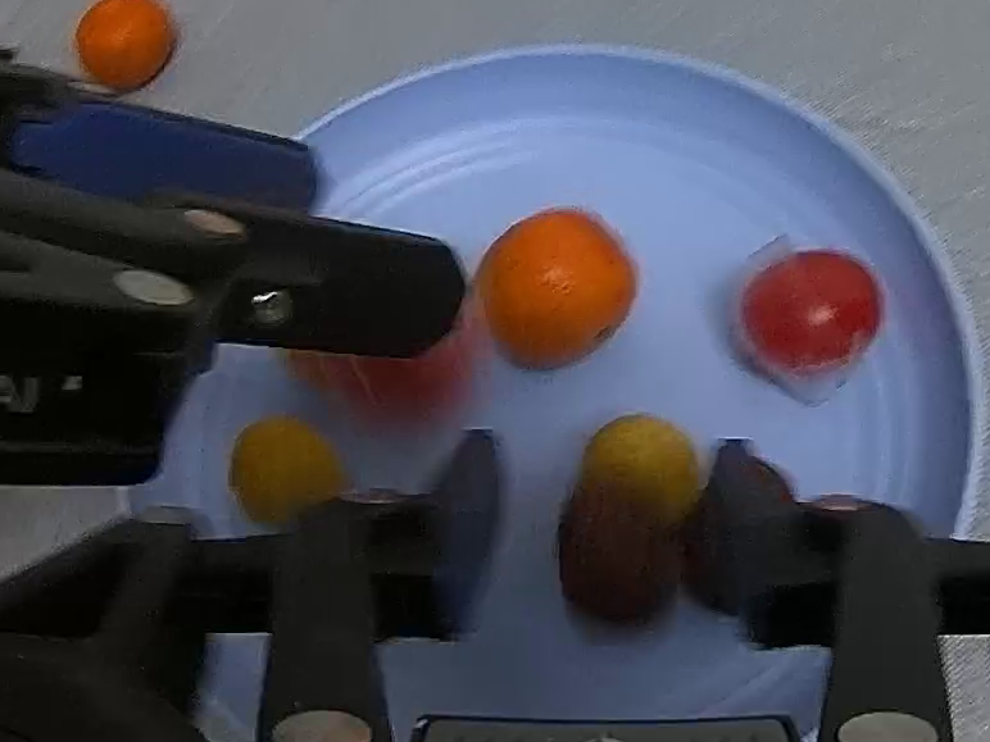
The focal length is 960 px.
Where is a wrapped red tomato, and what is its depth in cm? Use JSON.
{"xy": [809, 315], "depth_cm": 21.0}
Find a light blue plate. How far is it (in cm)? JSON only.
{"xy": [886, 194], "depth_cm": 22.5}
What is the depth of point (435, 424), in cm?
22.6
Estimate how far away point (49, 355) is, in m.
0.076
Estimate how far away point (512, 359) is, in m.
0.234
